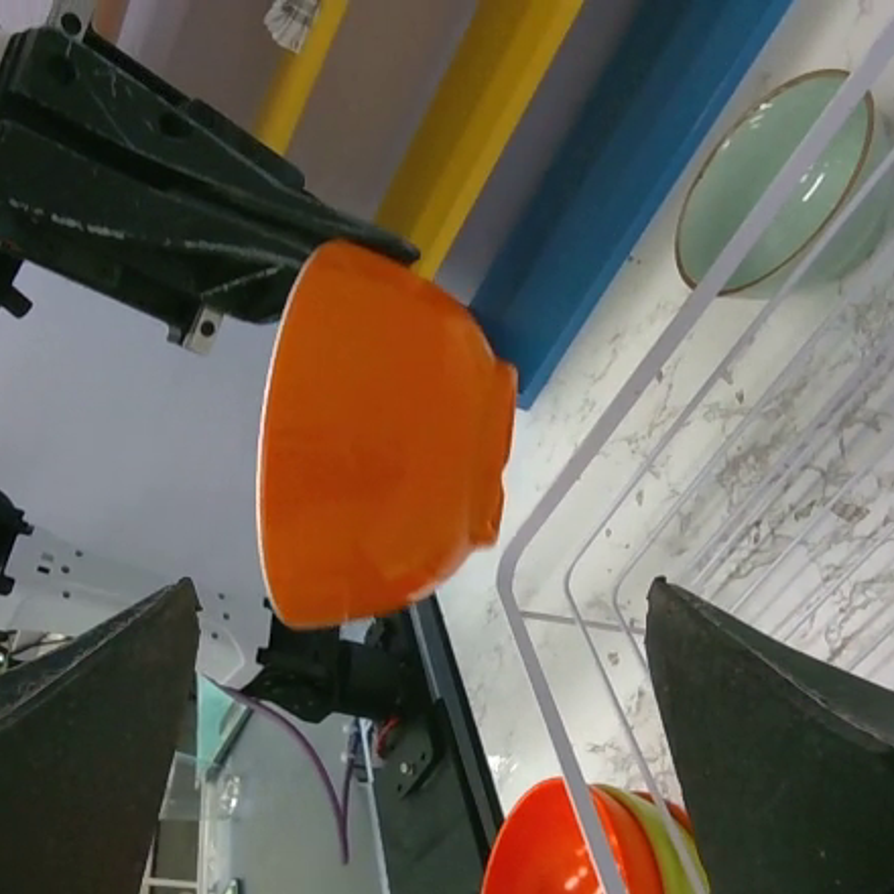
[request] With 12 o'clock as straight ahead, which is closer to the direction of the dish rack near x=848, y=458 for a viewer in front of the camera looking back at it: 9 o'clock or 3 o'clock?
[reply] 9 o'clock
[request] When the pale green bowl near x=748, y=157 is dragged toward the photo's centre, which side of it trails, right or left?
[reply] right
